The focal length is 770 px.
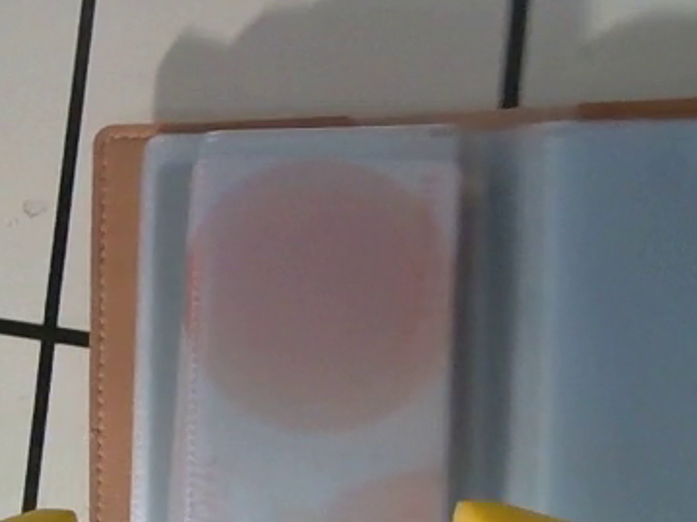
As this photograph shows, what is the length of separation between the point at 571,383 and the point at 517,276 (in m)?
0.022

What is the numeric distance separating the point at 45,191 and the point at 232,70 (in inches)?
2.14

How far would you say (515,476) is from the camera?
5.88 inches

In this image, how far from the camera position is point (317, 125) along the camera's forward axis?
6.57 inches

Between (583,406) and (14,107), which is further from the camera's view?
(14,107)

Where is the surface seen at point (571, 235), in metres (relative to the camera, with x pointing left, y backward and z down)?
(-0.041, -0.149, -0.005)

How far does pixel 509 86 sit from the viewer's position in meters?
0.160

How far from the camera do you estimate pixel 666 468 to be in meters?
0.144

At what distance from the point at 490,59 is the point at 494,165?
0.024 meters

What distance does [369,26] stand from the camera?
16.6 centimetres

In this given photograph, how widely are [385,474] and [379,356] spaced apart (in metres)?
0.023

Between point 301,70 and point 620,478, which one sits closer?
point 620,478

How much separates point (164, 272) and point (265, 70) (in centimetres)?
5.0

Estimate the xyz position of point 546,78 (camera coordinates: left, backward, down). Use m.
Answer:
(-0.039, -0.158, -0.036)

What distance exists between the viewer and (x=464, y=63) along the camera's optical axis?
0.162m

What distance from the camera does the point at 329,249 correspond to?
0.500ft

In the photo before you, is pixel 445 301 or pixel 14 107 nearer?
pixel 445 301

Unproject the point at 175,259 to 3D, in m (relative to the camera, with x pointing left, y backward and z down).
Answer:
(0.037, -0.159, 0.000)

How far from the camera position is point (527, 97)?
15.9 centimetres

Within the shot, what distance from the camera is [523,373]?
15.0 cm

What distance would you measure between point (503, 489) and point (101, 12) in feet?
0.456
